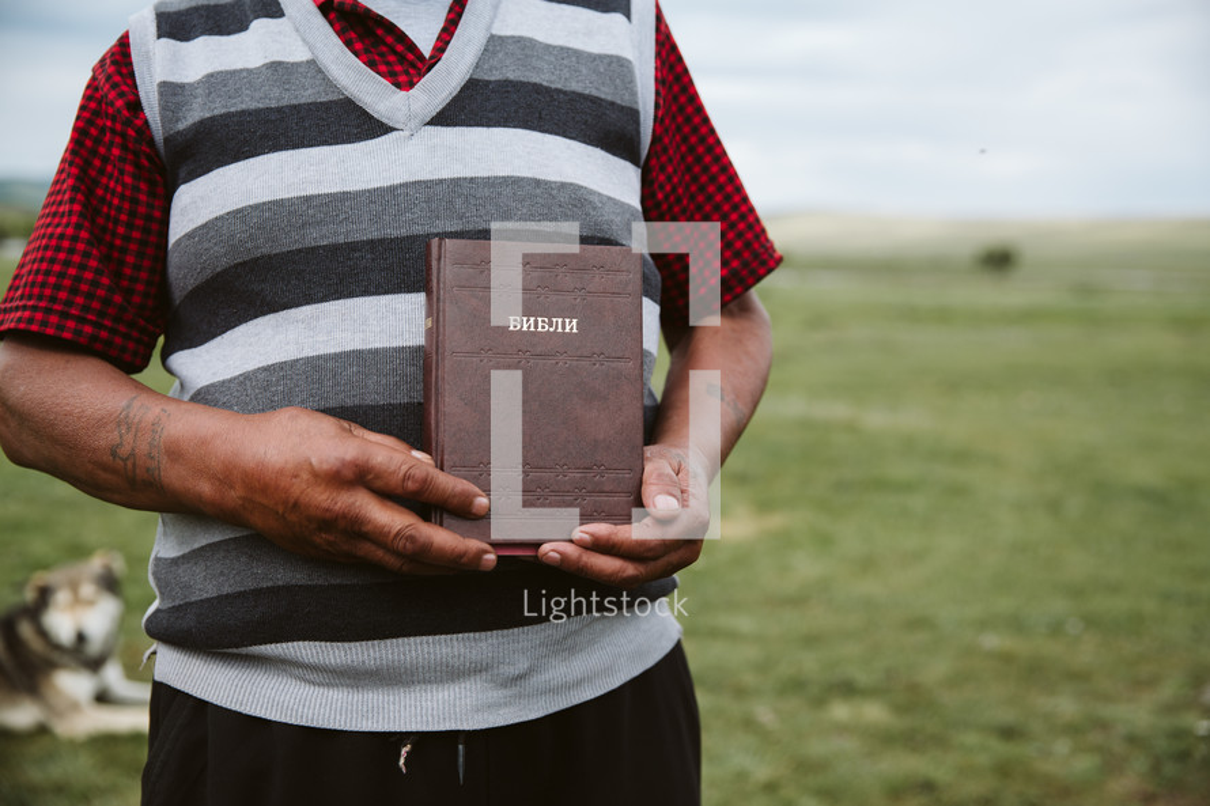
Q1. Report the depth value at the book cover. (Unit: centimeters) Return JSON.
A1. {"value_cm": 94.3}

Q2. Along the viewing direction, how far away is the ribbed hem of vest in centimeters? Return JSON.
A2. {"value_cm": 97.0}

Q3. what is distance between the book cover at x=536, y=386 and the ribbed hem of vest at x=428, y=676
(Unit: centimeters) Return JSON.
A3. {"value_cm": 21.9}

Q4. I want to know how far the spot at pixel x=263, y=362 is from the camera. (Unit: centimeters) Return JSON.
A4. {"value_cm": 98.2}

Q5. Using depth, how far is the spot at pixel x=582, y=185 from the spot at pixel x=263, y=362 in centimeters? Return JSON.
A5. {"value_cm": 26.7}

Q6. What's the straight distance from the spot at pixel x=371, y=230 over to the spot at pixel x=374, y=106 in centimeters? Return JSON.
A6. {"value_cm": 9.2}

